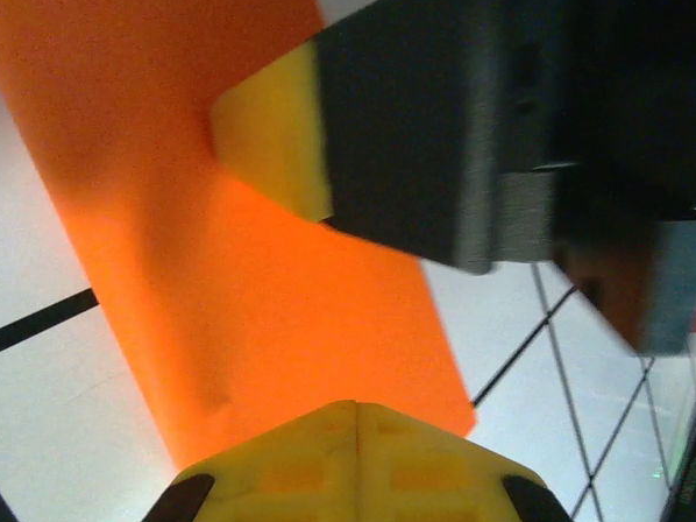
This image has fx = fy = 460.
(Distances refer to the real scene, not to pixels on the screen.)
* **pixel <392, 452> to pixel <690, 192> straight line:** 5.7 cm
* **distance from camera to pixel <11, 117>:** 8.6 cm
* **distance from pixel <155, 322> to pixel <11, 117>:** 4.9 cm
* **viewer distance to pixel <392, 452>:** 7.1 cm
* **pixel <690, 192> camera distance:** 6.3 cm
* **camera range to pixel <150, 488>:** 10.1 cm
